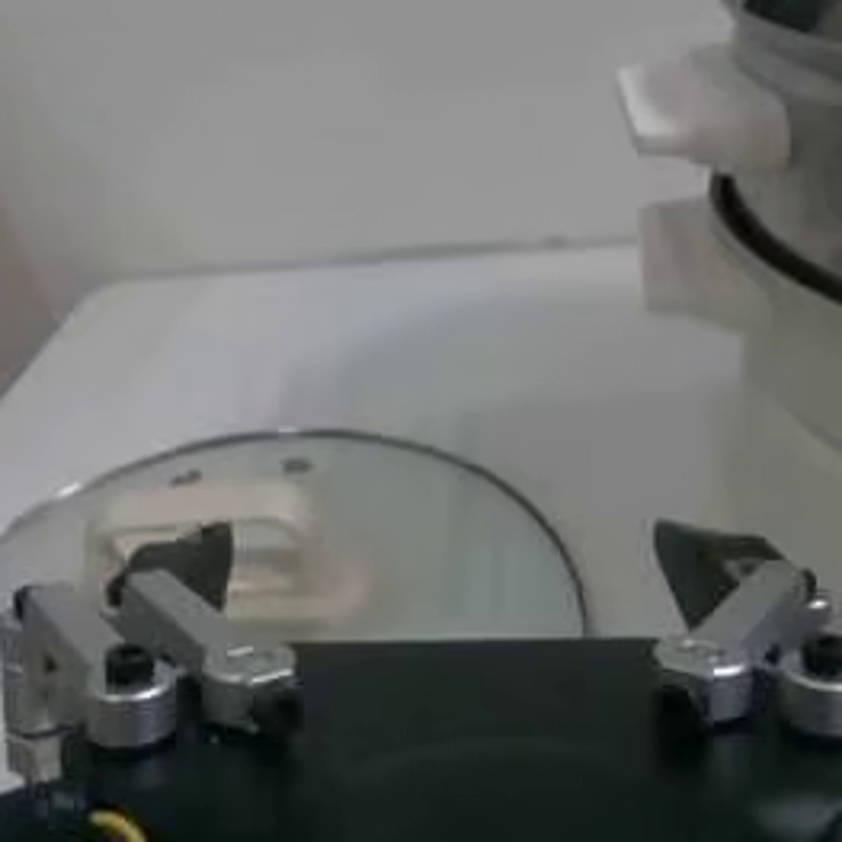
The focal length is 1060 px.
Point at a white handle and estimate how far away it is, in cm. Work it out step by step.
Location: (705, 113)
Edge pixels: (630, 130), (778, 100)
Size in pixels = sqrt((778 - 630)**2 + (130 - 100)**2) = 151 px
Actual size ~ 4.3 cm
Depth = focal length * actual size / size in pixels = 1060 * 4.3 / 151 = 30.2 cm
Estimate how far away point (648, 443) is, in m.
0.50
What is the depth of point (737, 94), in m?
0.32
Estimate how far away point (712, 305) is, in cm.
34.9
